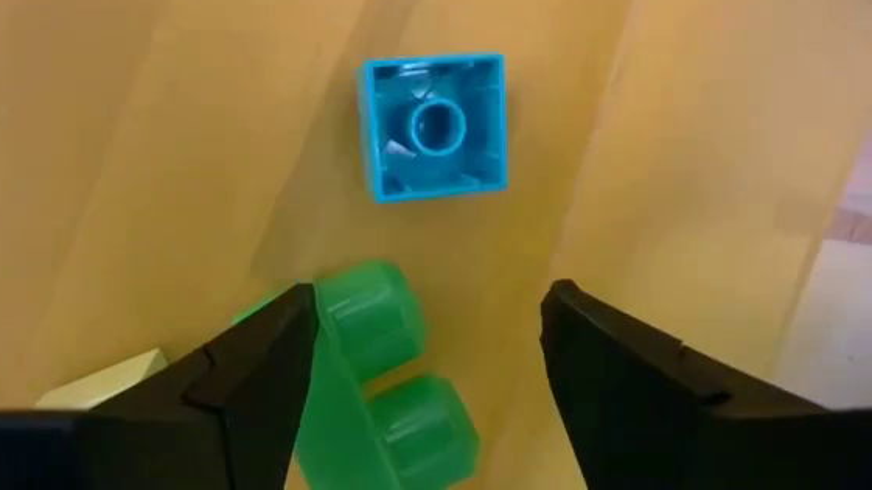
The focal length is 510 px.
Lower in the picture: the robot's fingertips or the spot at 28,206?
The robot's fingertips.

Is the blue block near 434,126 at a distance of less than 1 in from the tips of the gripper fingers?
No.

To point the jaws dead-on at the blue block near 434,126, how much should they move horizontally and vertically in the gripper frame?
Right 0.1 in, up 1.4 in.

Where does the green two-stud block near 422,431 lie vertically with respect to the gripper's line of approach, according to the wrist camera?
Down 1.5 in.

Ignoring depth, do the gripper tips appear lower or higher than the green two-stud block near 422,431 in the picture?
Higher.

